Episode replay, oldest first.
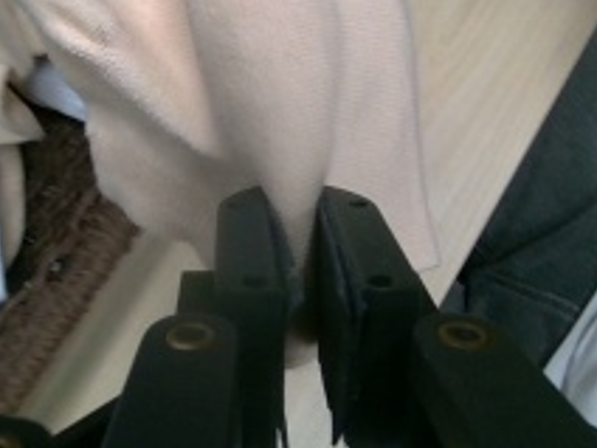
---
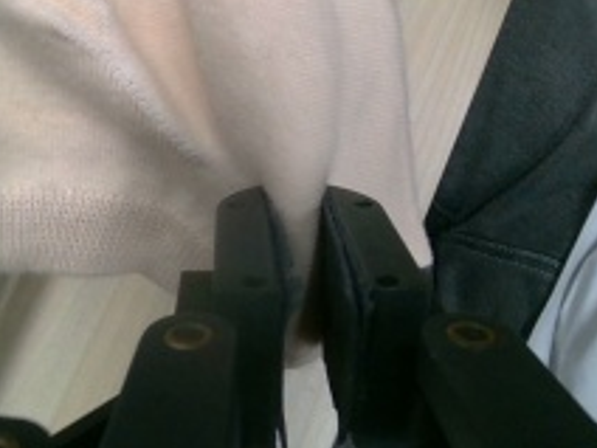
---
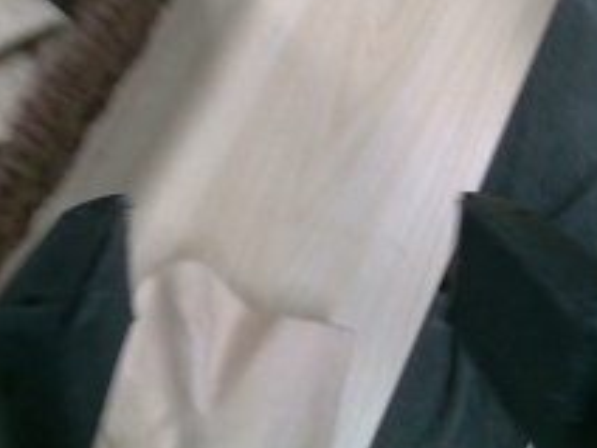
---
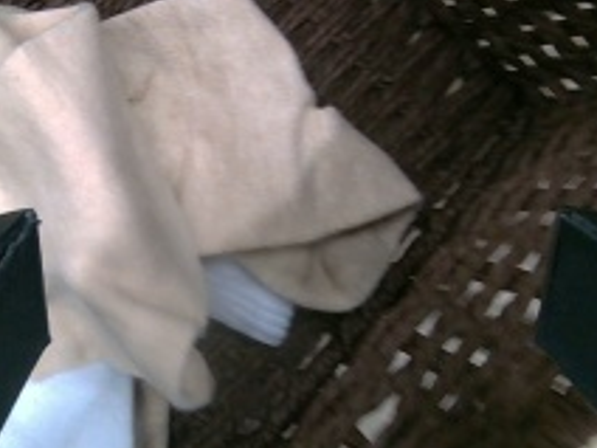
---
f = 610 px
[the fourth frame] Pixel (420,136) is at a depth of 23 centimeters.
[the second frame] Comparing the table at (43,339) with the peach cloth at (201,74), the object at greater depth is the table.
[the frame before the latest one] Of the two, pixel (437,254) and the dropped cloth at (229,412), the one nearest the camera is the dropped cloth at (229,412).
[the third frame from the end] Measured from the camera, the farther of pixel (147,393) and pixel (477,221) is pixel (477,221).
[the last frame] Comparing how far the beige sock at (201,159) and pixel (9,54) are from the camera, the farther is the beige sock at (201,159).
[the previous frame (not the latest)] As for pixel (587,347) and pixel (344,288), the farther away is pixel (344,288).
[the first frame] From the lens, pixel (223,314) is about 8 centimeters away.
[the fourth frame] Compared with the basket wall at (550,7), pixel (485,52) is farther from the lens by 4 centimeters.
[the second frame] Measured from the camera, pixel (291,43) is 10 centimeters away.
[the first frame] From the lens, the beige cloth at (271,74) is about 10 centimeters away.
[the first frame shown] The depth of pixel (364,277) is 8 centimeters.
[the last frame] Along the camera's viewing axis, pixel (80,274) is 14 centimeters out.
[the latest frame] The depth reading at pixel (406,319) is 18 centimeters.
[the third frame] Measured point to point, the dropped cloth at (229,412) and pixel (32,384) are 18 centimeters apart.
